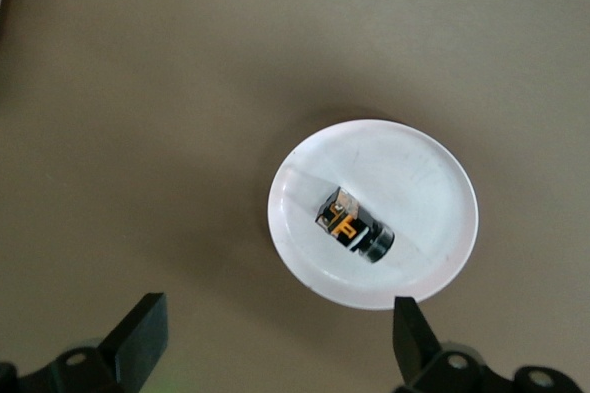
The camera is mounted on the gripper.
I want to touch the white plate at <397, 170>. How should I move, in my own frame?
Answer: Right 0.091 m; up 0.034 m; forward 0.184 m
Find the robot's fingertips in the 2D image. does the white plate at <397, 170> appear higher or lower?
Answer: Higher
